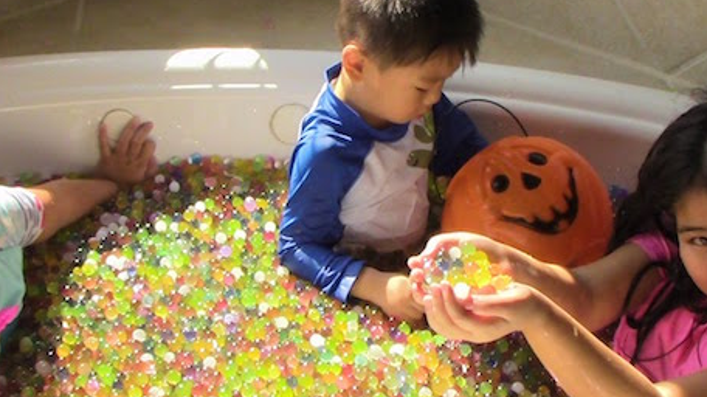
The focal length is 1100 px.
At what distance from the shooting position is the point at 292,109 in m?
1.60

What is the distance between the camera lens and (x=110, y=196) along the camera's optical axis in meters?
1.56

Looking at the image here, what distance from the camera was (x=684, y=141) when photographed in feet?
3.75

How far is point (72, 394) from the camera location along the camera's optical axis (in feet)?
4.19

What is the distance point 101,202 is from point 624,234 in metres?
0.72

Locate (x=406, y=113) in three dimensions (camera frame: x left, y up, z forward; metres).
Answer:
(-0.07, 0.11, 1.37)

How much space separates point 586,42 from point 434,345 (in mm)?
779

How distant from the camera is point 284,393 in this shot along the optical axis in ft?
4.18

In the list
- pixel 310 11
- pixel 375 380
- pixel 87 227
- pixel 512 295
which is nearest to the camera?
pixel 512 295

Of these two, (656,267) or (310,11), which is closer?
(656,267)

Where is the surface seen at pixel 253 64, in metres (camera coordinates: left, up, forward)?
(0.15, 0.20, 1.60)

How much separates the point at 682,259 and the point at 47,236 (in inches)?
32.1

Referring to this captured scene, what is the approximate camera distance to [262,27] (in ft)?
6.29

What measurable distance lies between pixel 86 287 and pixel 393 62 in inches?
19.5

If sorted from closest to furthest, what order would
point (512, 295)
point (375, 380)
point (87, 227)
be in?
1. point (512, 295)
2. point (375, 380)
3. point (87, 227)

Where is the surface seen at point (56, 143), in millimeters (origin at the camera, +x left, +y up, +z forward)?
(427, 79, 1564)

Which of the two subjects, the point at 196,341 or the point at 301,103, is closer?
the point at 196,341

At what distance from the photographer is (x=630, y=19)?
1825 mm

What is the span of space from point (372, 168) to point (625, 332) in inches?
14.5

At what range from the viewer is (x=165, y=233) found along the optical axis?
5.00 feet

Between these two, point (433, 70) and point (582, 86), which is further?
point (582, 86)

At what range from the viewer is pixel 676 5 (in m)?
1.76

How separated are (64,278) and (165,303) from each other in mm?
145
